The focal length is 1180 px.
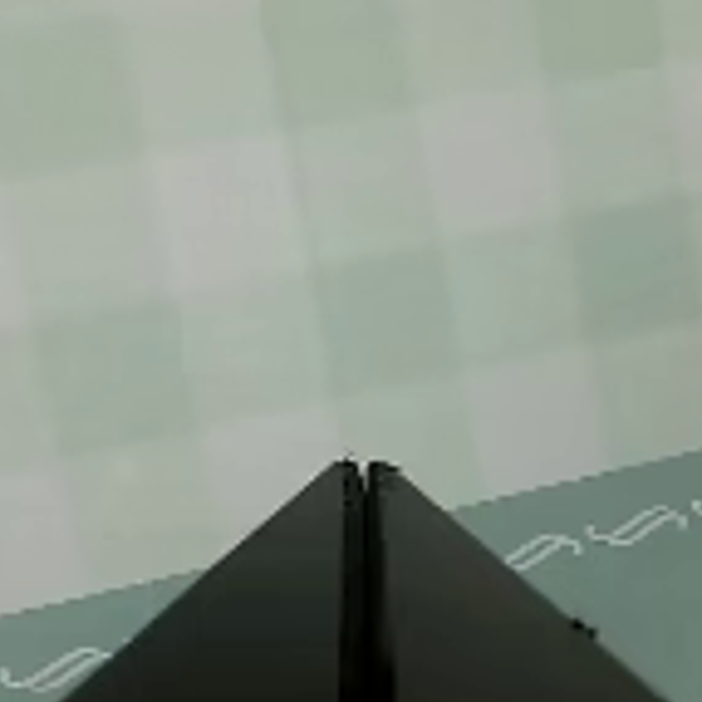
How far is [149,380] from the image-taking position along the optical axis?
0.329 metres

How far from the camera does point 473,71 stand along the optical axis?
33.8 cm

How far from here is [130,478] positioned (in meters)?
0.330

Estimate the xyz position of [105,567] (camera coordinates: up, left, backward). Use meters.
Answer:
(-0.060, 0.068, -0.331)

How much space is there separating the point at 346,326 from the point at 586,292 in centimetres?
7.3

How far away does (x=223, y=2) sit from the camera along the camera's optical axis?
0.325 metres

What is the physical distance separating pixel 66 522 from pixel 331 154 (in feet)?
0.414

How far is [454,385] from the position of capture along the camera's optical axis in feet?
1.127

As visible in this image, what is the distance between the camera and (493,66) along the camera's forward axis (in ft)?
1.110

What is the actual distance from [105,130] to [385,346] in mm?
98

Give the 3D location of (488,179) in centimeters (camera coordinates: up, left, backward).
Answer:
(5.0, -4.0, -34.1)

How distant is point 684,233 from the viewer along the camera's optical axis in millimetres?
352

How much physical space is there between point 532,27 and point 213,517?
0.552 feet

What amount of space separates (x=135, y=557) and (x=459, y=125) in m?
0.153

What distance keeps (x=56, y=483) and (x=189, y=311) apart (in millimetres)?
59

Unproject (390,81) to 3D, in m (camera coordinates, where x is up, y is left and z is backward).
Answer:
(0.077, -0.011, -0.334)

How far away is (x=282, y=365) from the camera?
0.335 meters

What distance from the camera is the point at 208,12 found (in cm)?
32.4
